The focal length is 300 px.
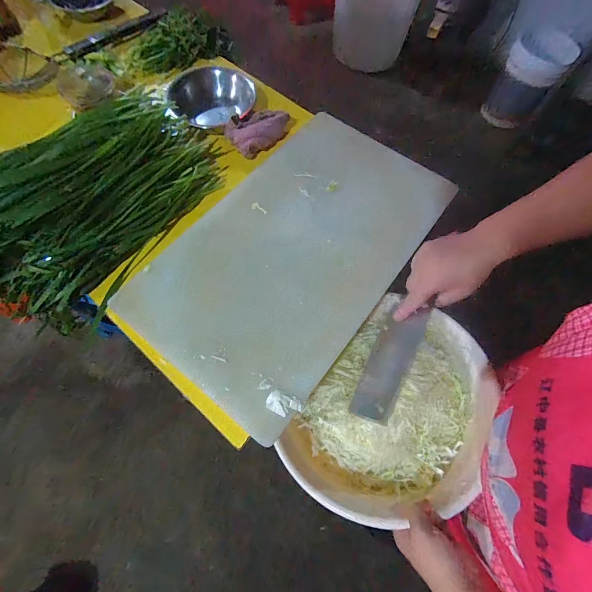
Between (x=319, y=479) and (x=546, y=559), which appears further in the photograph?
(x=319, y=479)

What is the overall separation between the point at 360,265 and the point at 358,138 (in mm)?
292

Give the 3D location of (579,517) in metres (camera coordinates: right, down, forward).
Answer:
(0.179, 0.140, 0.190)

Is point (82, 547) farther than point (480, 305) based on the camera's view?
Yes

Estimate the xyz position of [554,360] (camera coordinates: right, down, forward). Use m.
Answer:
(0.224, 0.056, 0.260)

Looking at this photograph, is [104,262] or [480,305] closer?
[104,262]

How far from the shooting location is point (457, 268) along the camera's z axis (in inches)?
15.62

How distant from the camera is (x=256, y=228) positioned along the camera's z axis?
550 mm

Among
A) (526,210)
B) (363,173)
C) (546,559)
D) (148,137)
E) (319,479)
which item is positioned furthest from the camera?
(363,173)

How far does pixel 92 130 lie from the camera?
1.644 feet

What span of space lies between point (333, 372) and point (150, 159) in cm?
51.0

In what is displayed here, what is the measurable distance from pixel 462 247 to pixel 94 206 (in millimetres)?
580

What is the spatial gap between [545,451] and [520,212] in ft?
0.905

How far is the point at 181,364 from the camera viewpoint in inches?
17.58

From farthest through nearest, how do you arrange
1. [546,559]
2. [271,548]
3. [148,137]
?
[271,548]
[148,137]
[546,559]

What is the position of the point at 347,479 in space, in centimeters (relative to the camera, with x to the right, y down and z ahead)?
(8.5, 30.5, 50.1)

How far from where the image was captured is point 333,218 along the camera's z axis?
568mm

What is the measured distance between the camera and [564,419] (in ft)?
0.735

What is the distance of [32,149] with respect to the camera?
1.676ft

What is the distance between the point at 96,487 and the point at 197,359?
1.119 m

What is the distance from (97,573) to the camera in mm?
1021

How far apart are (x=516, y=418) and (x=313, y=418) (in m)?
0.348

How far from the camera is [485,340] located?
1.890 feet
